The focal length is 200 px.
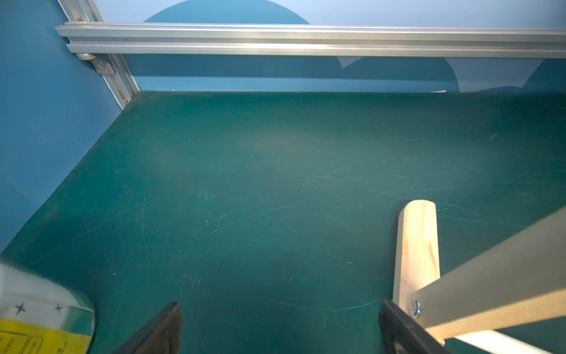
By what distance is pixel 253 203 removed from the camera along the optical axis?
214 mm

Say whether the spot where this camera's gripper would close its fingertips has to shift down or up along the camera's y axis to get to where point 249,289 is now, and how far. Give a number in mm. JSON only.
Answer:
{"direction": "down", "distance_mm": 27}

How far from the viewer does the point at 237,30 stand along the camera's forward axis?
0.932ft

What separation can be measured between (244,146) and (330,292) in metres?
0.190

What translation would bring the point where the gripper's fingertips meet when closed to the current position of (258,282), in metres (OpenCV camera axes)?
(-0.018, 0.023, 0.071)

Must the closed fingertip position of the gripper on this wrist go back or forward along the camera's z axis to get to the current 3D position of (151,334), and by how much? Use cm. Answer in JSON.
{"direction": "back", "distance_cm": 2.4}

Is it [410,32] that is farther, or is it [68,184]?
[410,32]

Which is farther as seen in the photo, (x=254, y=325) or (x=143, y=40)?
(x=143, y=40)

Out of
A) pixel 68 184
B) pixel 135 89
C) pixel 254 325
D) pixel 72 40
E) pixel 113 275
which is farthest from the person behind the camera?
pixel 135 89

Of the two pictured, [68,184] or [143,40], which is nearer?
[68,184]

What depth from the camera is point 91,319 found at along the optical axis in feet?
0.468

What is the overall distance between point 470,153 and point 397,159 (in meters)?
0.105

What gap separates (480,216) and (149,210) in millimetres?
348

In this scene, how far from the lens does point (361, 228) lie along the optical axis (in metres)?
0.195

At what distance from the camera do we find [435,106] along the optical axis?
1.081 ft

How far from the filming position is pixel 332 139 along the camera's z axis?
275mm

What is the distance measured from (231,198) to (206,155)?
7.6 cm

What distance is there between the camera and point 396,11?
30.7 cm

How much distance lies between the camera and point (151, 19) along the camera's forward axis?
0.303 metres

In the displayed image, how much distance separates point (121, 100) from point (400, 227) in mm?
486

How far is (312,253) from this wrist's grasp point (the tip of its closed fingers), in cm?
9.0

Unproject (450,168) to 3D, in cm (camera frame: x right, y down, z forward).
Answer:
(21.3, -2.4, 24.6)

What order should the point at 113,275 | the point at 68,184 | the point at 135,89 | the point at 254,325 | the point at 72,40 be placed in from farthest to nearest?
the point at 135,89, the point at 72,40, the point at 68,184, the point at 113,275, the point at 254,325

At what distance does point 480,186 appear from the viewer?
23.0 centimetres

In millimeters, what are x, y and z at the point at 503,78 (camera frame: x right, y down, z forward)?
(393, -181, 348)

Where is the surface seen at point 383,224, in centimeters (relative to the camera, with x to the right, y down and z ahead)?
(10.4, 3.4, 19.8)

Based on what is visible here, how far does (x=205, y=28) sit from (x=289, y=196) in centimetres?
26.5
